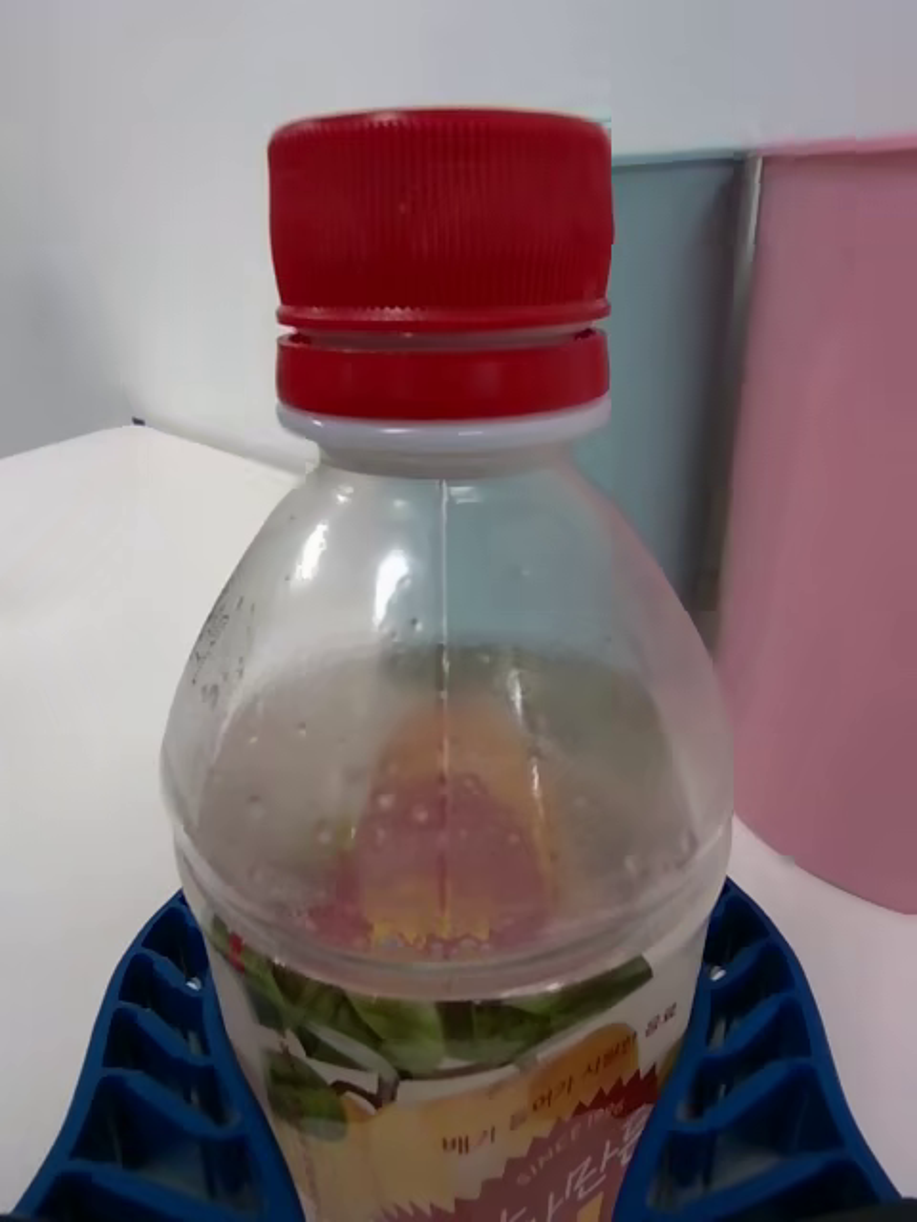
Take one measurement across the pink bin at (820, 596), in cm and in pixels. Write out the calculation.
Physical size ≈ 21.8 cm
Edges: (817, 155), (817, 873)
Size in the image = 873 − 155 = 718 px
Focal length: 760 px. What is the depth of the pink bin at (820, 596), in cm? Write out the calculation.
Depth = focal length × physical size / size in the image = 760 × 21.8 / 718 = 23.1 cm
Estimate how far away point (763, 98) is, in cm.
30.4
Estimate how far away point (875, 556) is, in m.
0.199
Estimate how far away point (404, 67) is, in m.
0.411
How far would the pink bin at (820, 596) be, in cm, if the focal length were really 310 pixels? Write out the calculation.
Depth = focal length × physical size / size in the image = 310 × 21.8 / 718 = 9.4 cm
